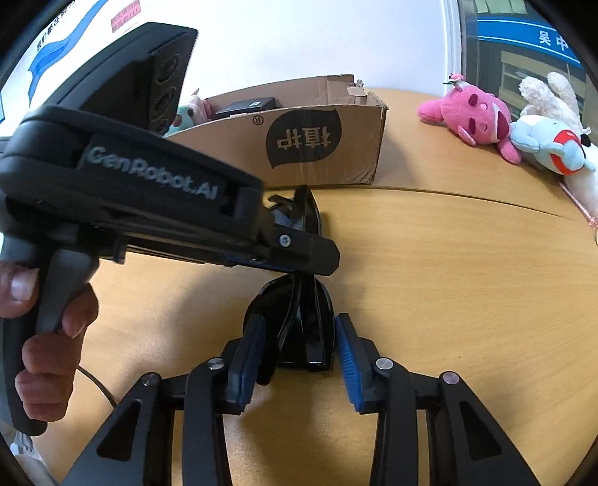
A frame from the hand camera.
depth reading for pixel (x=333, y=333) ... 0.121 m.
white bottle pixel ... Not in the image.
